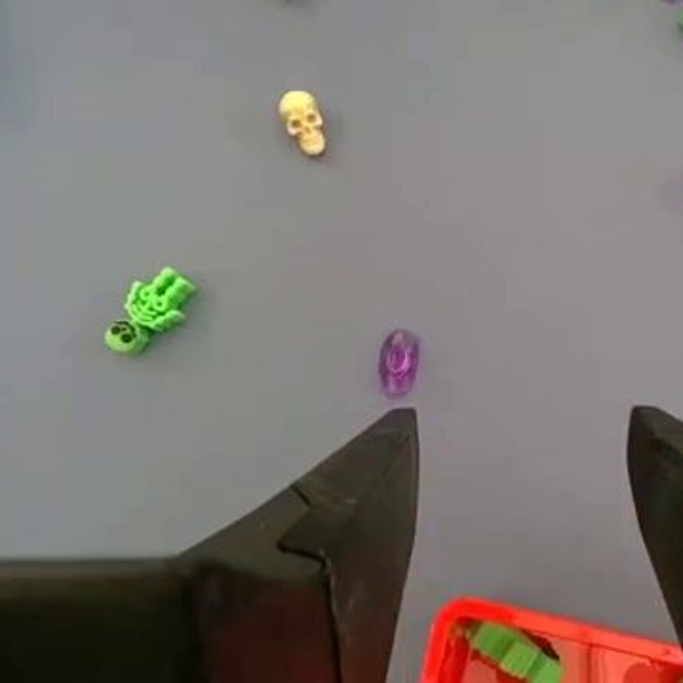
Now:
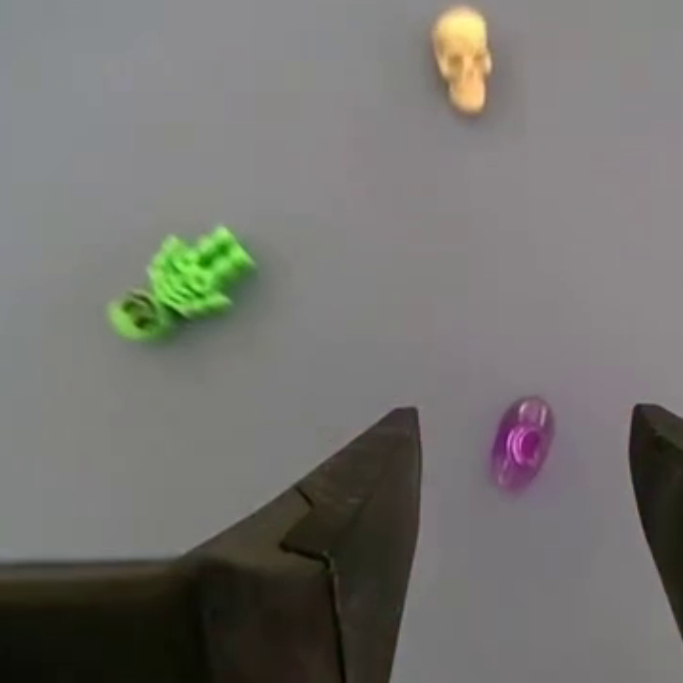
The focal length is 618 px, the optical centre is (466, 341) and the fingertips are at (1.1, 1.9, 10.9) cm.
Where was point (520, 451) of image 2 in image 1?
[396, 364]
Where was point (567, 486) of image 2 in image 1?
[440, 384]
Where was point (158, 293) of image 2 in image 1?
[134, 318]
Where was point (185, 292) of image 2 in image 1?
[151, 313]
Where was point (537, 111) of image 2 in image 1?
[362, 143]
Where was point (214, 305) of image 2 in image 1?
[171, 318]
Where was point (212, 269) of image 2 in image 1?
[165, 294]
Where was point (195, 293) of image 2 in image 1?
[157, 313]
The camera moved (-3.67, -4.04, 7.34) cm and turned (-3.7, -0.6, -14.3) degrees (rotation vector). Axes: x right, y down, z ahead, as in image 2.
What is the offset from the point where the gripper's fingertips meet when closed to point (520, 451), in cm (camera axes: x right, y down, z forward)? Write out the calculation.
Same point in image 1: (396, 364)
Lens distortion: small
Without the rotation = (396, 364) rotated by (3.7, 0.6, 14.3) degrees = (404, 307)
Shift in y = 307 − 451 = -144 px
Pixels from centre = 307 − 341 = -34 px
Depth = (focal length × move down − pixels from centre × move ahead) / shift = (618 × (-4.04) − (-34) × 7.34) / (-144) = (-2496.72 − (-249.56)) / (-144) = -2247.16 / (-144) = 15.6 cm
Right of the camera = (x − centre x) × depth / focal length = (520 − 466) × 15.6 / 618 = 1.4 cm
Down from the camera = (y − centre y) × depth / focal length = (451 − 341) × 15.6 / 618 = 2.8 cm
Offset = (right, down, depth) − fingertips = (1.4, 2.8, 15.6) − (1.1, 1.9, 10.9) = (0.3, 0.9, 4.7) cm
Between the fingers? no
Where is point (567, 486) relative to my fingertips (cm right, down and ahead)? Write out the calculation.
Same point in image 1: (440, 384)
Lens distortion: small
Without the rotation = (440, 384) rotated by (3.7, 0.6, 14.3) degrees = (442, 337)
Shift in y = 337 − 486 = -149 px
Pixels from centre = 337 − 341 = -4 px
Depth = (focal length × move down − pixels from centre × move ahead) / shift = (618 × (-4.04) − (-4) × 7.34) / (-149) = (-2496.72 − (-29.36)) / (-149) = -2467.36 / (-149) = 16.6 cm
Right of the camera = (x − centre x) × depth / focal length = (567 − 466) × 16.6 / 618 = 2.7 cm
Down from the camera = (y − centre y) × depth / focal length = (486 − 341) × 16.6 / 618 = 3.9 cm
Offset = (right, down, depth) − fingertips = (2.7, 3.9, 16.6) − (1.1, 1.9, 10.9) = (1.6, 2.0, 5.7) cm
Between the fingers? no
